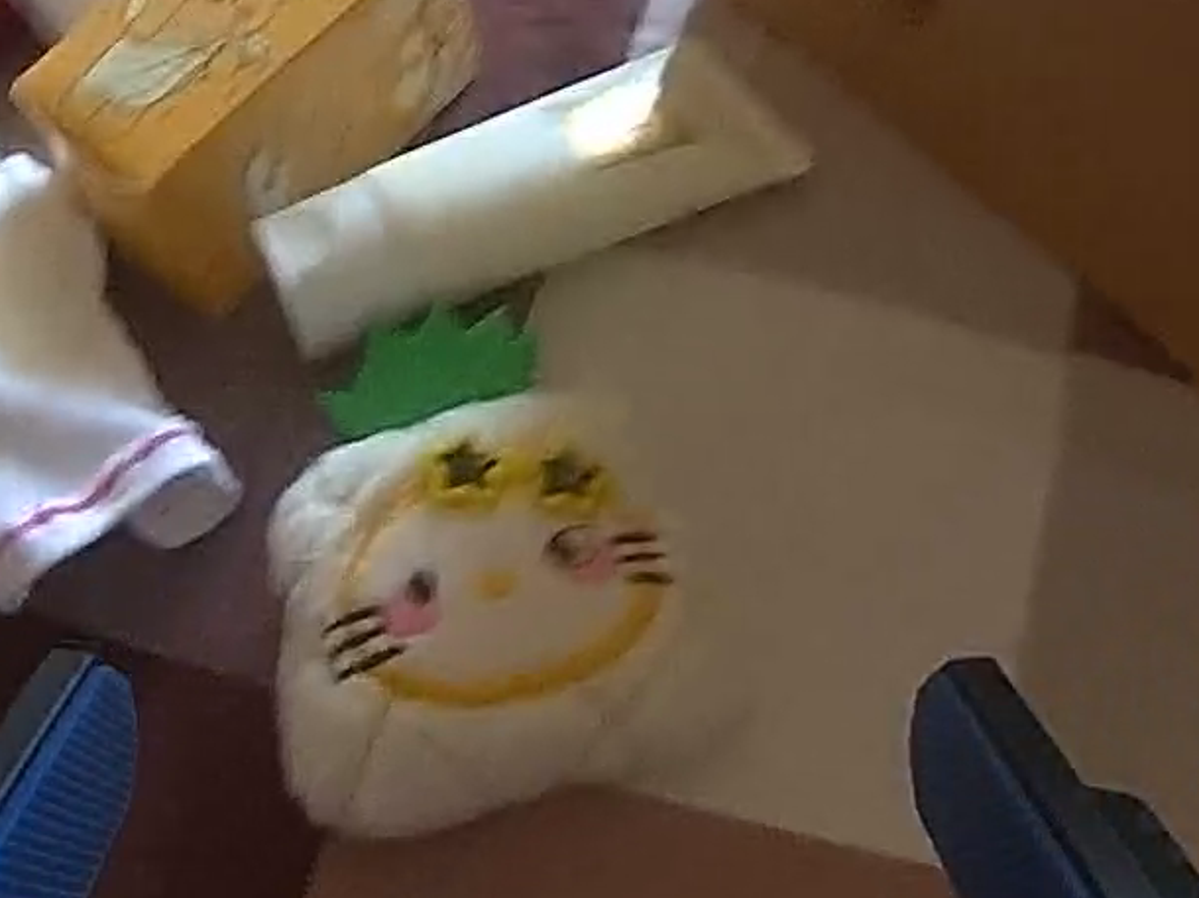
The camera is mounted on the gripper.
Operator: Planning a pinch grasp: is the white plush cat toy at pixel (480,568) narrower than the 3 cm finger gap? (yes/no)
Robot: No
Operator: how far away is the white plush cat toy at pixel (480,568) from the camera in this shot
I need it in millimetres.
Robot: 180 mm
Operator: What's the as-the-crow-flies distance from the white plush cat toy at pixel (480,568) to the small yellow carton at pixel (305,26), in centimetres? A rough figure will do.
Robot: 11 cm
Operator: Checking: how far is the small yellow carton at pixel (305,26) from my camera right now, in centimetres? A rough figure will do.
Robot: 22 cm
